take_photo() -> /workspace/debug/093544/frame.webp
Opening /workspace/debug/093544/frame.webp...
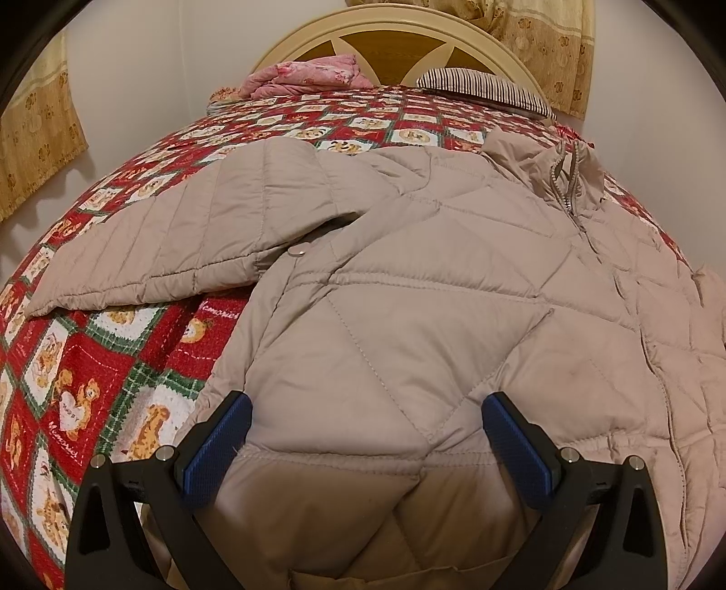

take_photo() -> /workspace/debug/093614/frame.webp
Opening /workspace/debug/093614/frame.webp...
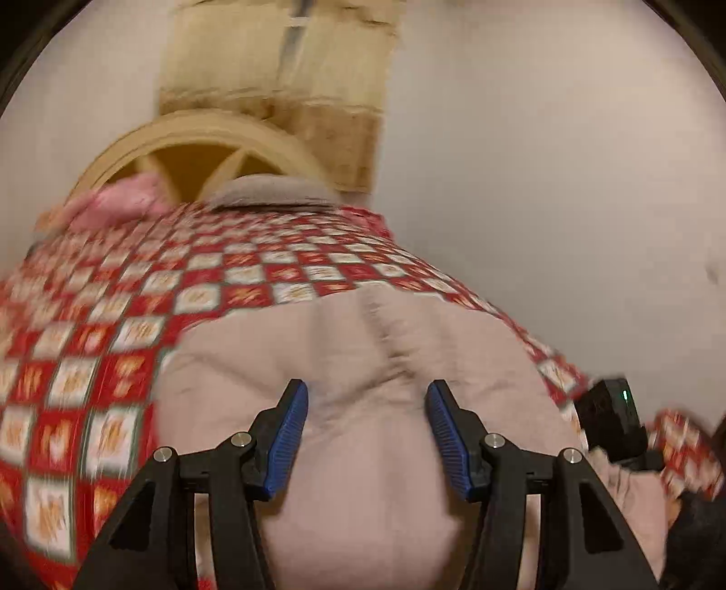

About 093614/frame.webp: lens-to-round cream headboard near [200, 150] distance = 113 cm
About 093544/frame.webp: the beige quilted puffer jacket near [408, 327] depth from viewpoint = 11 cm
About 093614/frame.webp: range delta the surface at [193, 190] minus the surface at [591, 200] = 32 cm
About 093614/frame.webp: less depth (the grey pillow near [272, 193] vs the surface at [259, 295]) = the surface at [259, 295]
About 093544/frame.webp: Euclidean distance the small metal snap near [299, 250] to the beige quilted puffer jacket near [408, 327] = 8 cm
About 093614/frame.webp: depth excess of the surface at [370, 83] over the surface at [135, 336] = 99 cm
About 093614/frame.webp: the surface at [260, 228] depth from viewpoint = 96 cm
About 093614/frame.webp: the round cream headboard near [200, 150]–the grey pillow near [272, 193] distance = 56 cm
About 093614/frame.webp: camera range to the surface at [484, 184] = 146 cm
